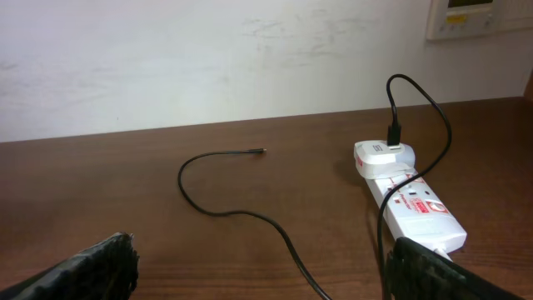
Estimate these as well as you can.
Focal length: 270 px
Question: how far r the fingers from the socket at (420, 212)
In inches, please.
Answer: 10.4 inches

